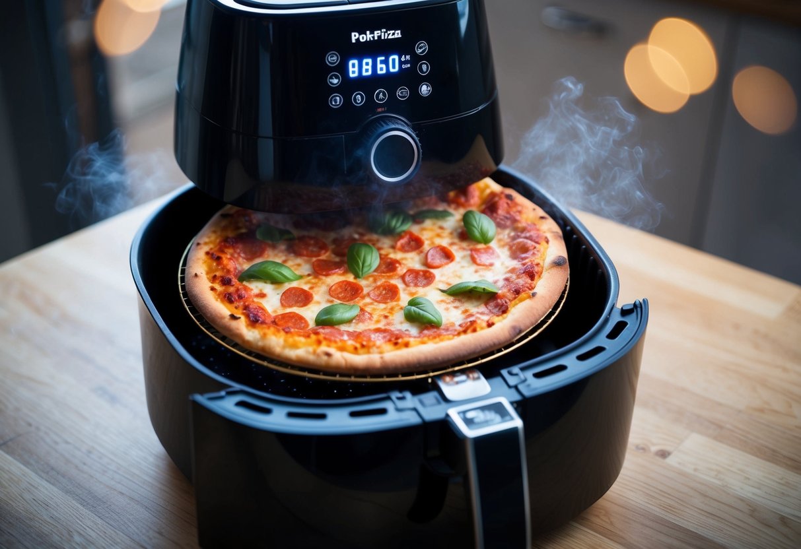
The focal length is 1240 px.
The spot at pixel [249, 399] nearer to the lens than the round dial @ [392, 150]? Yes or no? Yes
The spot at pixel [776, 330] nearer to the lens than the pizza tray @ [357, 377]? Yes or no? No
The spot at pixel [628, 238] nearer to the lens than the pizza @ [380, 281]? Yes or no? No
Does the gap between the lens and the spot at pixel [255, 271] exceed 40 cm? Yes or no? Yes
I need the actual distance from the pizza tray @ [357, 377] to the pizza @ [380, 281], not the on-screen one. Between the pizza tray @ [357, 377] and the pizza @ [380, 281], the distance is 99 mm.
